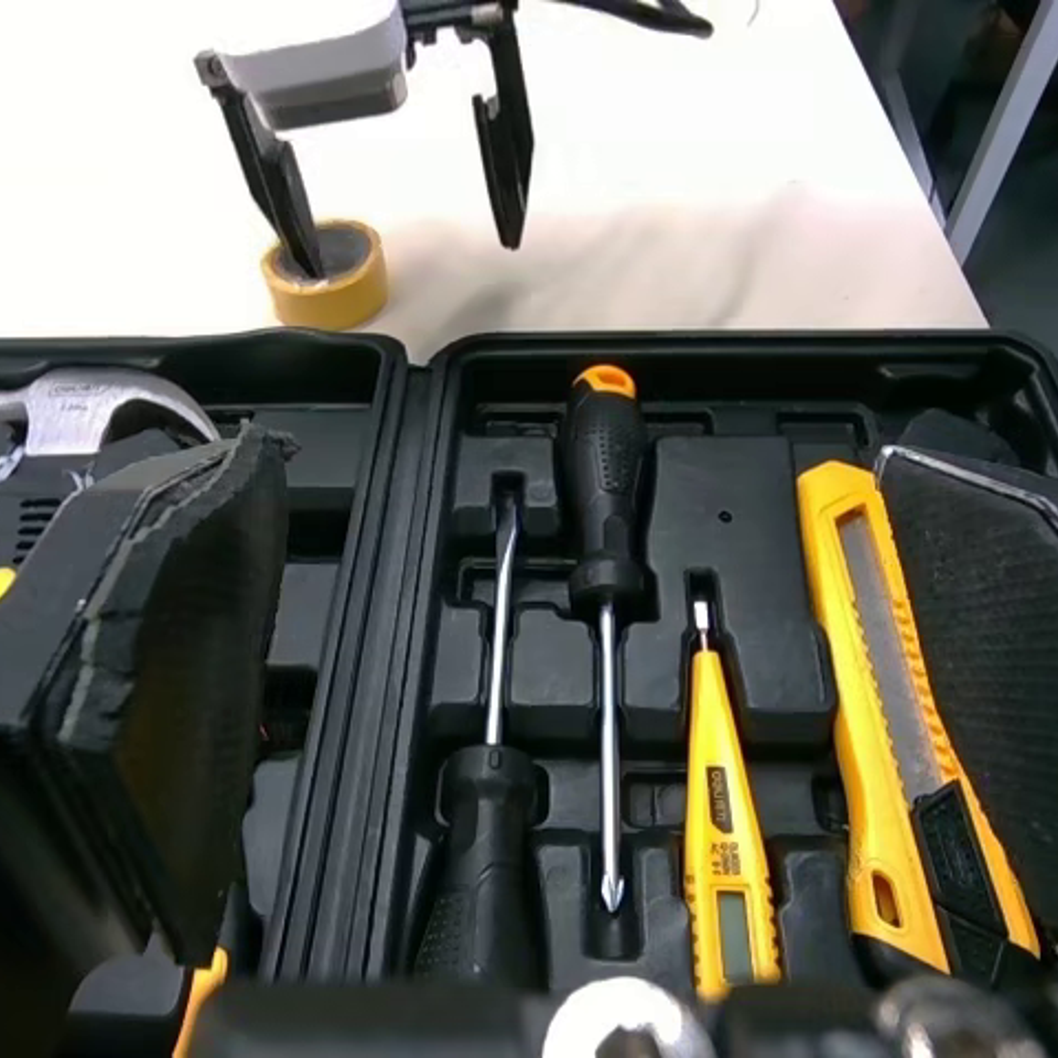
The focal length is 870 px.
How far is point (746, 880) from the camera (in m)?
0.188
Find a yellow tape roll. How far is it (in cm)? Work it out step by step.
Pixel: (347, 298)
Edge pixels: (272, 296), (385, 259)
Apparent size = √((385 − 272)² + (296 − 259)²) = 119 px
Physical size ≈ 4.7 cm
Distance = focal length × physical size ÷ apparent size = 870 × 4.7 ÷ 119 = 34.4 cm
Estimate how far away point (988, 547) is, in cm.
7.8
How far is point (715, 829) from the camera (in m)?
0.196
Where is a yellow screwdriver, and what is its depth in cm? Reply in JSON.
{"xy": [724, 854], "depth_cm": 19.3}
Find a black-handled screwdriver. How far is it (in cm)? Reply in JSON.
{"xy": [602, 430], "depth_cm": 26.6}
